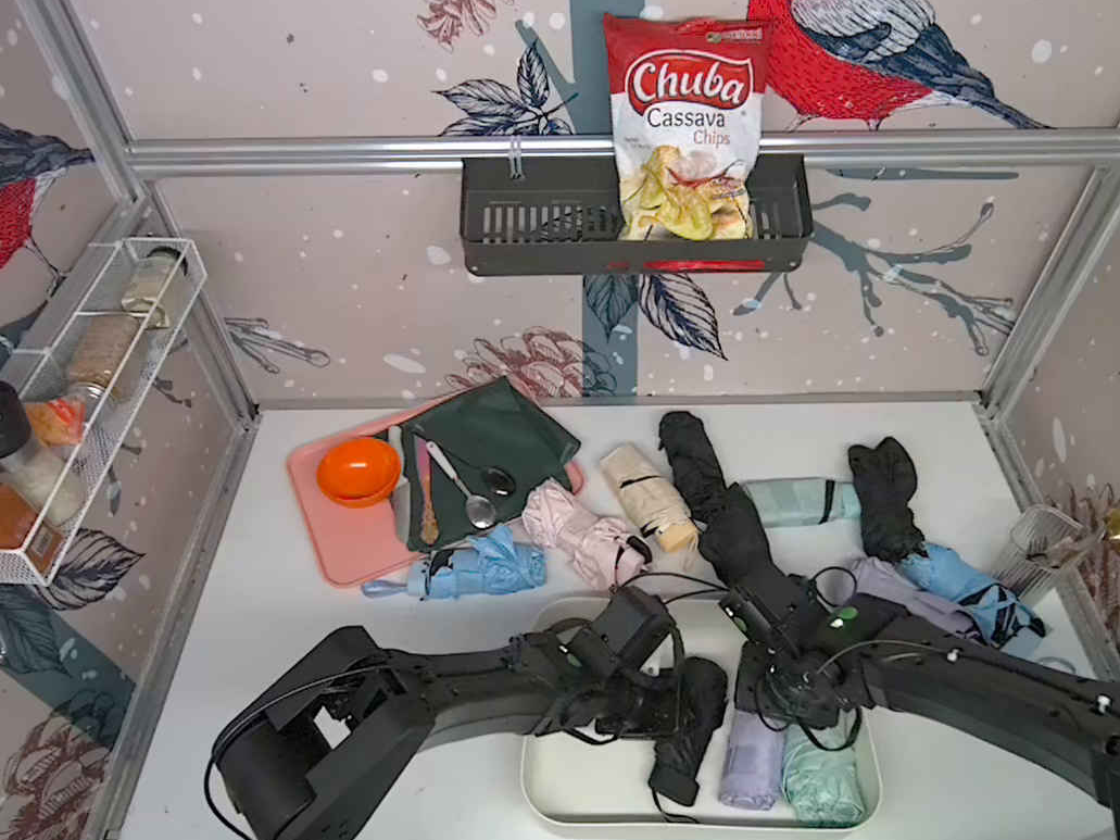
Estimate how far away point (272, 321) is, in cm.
118.2
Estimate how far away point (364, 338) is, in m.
1.199
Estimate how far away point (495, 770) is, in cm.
86.2
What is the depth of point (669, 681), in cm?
79.7
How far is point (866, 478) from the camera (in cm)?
107.6
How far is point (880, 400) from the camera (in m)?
1.257
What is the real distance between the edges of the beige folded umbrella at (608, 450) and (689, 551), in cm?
18.3
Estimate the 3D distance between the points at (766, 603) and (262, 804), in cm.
42.3
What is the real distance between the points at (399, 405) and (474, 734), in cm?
76.1
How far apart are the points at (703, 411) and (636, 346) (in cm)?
14.6
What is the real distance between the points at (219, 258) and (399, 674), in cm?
79.7
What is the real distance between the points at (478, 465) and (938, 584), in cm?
62.9
